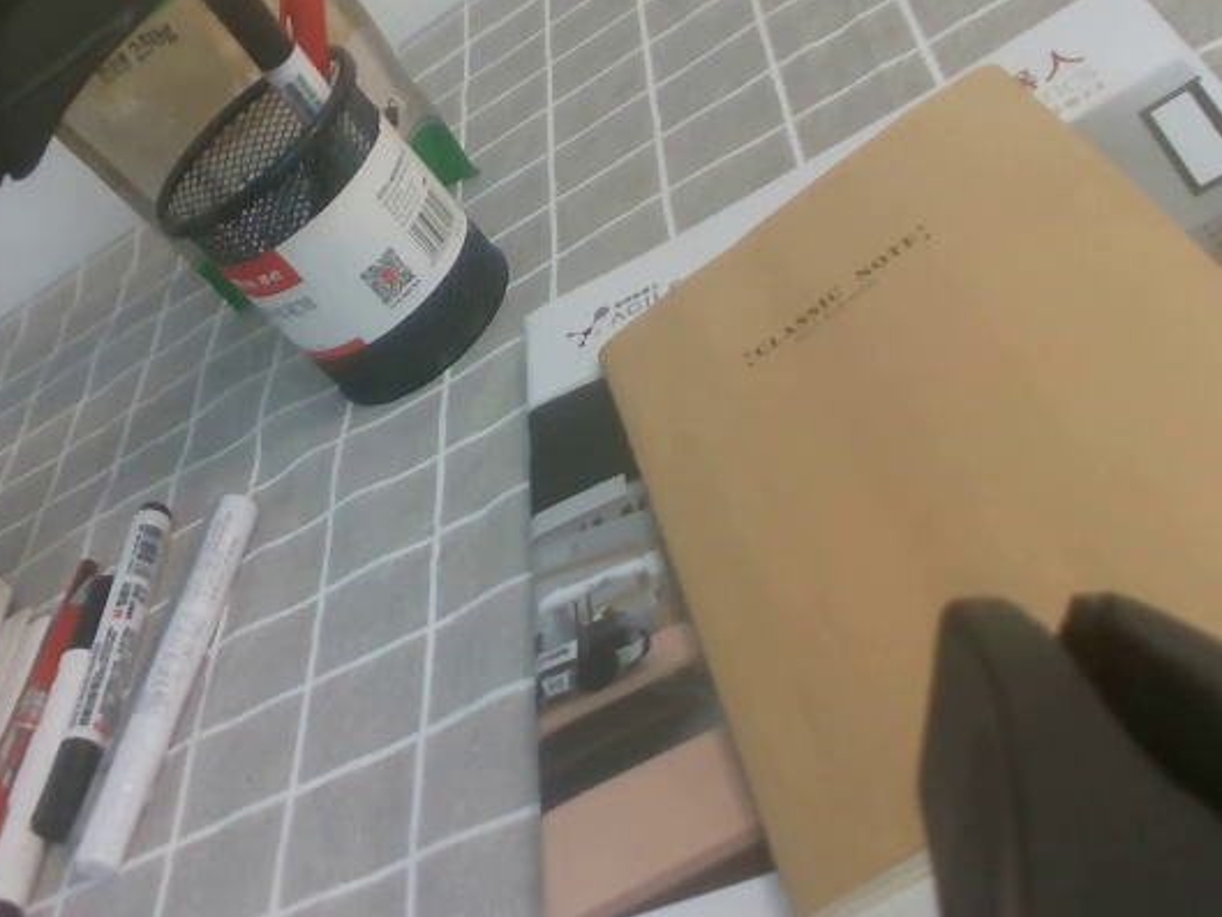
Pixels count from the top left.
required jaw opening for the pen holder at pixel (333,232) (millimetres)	76
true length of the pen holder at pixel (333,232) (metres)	0.120
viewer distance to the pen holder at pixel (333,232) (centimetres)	47.1
